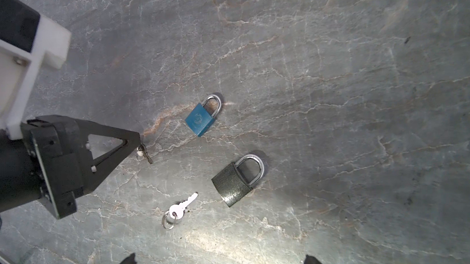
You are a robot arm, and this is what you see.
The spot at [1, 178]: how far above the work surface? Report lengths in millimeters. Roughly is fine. 121mm.
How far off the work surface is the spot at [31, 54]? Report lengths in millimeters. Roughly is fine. 114mm.
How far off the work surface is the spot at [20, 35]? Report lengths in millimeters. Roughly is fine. 120mm.
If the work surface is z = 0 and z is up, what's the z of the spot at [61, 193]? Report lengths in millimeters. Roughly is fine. 94mm.
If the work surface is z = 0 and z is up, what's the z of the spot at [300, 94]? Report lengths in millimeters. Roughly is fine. 0mm.
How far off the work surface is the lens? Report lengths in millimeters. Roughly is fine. 186mm.
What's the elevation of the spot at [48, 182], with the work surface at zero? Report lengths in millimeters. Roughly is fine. 103mm.
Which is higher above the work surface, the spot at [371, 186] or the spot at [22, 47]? The spot at [22, 47].
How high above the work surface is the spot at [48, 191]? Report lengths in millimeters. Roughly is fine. 100mm.
